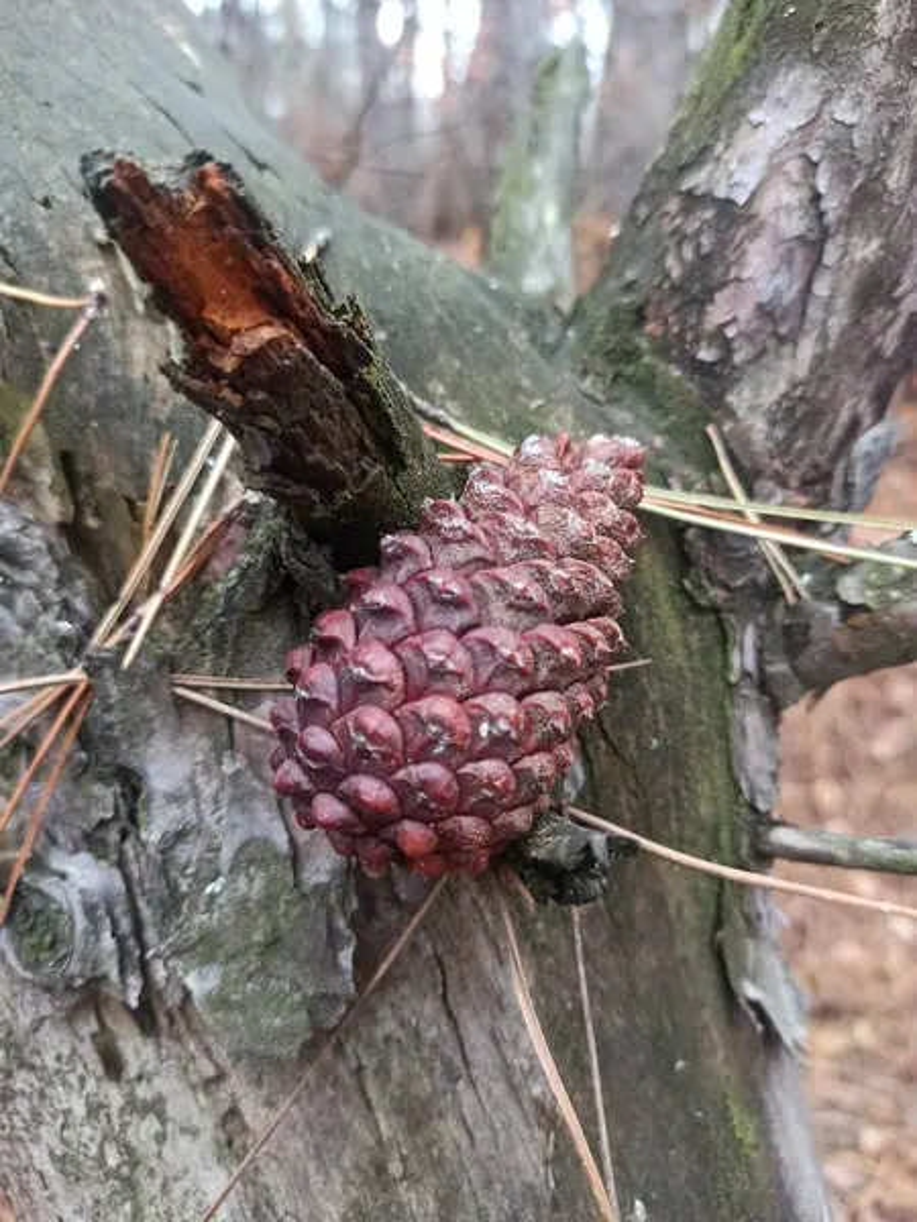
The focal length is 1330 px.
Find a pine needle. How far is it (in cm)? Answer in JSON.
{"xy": [325, 1049], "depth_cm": 19.4}
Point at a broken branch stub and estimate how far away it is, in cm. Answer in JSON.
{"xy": [270, 351], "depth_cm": 15.2}
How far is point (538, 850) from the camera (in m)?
0.17
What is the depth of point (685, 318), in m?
0.24
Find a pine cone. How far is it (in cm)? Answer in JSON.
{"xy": [463, 664], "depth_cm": 16.2}
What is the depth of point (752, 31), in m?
0.23
